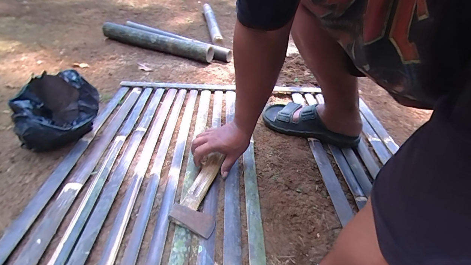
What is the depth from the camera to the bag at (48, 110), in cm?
59.6
